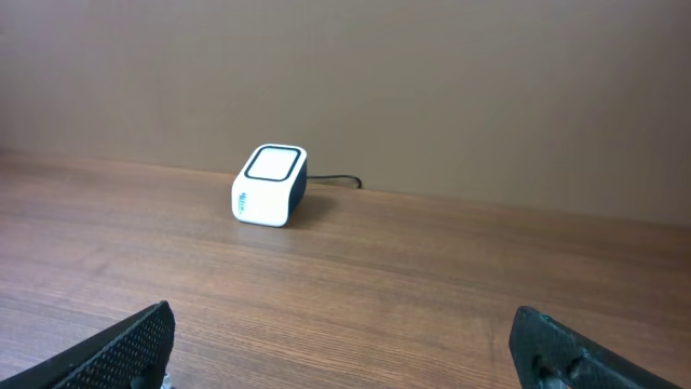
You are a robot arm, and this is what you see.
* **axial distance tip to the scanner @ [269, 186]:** 38.3cm
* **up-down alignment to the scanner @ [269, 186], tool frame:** down by 12.6cm
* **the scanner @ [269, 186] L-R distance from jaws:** left by 10.6cm
